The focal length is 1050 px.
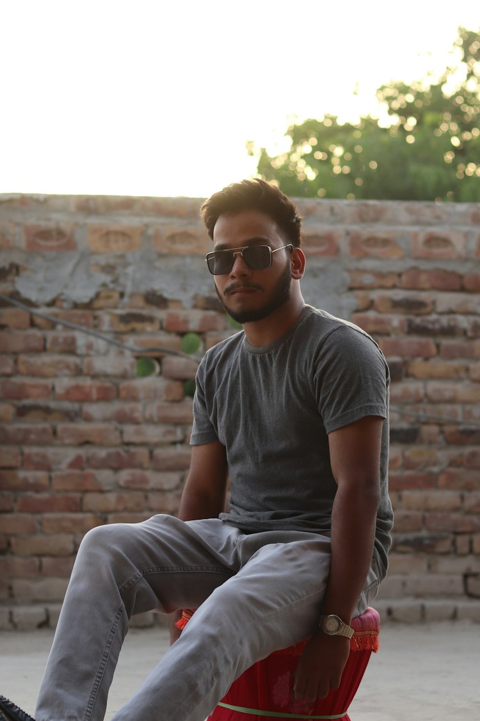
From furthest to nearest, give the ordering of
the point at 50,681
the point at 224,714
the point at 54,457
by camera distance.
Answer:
the point at 54,457, the point at 224,714, the point at 50,681

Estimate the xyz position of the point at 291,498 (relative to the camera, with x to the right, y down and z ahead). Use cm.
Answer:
(13, 34, 256)

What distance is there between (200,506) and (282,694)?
59cm

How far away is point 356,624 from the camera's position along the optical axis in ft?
8.19

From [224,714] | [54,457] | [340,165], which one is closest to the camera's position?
[224,714]

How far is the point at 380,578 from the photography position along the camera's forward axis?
8.60ft

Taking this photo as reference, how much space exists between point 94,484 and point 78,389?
475mm

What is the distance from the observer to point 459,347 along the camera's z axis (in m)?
5.44

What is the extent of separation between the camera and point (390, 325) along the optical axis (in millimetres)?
5399

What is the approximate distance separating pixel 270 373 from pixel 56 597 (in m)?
2.86

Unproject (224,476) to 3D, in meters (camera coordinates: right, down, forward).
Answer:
(-0.04, 0.32, 2.88)

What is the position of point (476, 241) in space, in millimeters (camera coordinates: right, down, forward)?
(1237, -626, 5489)

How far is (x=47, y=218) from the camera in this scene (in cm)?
523

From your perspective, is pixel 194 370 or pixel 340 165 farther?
pixel 340 165

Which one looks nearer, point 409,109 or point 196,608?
point 196,608

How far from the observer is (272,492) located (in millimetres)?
2596

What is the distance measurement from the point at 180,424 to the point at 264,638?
10.0 feet

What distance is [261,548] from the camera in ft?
8.07

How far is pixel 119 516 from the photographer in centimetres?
516

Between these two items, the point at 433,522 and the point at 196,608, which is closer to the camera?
the point at 196,608

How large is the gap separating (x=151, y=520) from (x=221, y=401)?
38 cm

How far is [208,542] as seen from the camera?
8.38 ft

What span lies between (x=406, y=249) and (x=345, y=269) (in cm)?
34
